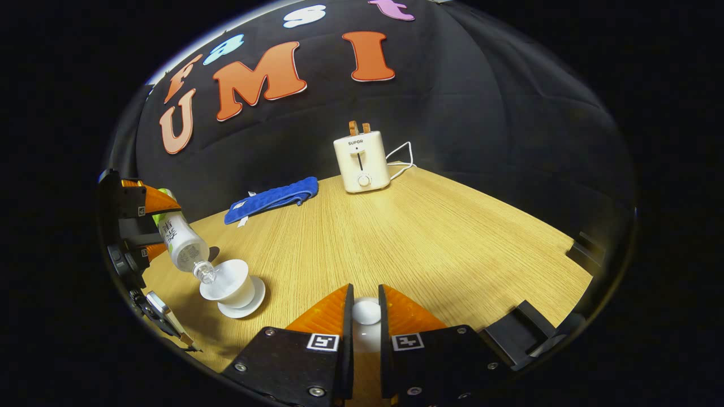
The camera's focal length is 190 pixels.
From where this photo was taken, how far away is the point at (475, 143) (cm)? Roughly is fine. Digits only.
60

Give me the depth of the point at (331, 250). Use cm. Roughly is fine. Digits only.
28

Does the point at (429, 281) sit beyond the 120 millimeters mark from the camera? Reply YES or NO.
YES

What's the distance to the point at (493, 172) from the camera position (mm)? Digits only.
611

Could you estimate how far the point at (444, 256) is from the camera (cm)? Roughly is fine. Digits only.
21

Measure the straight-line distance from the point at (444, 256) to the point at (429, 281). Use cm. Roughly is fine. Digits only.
5

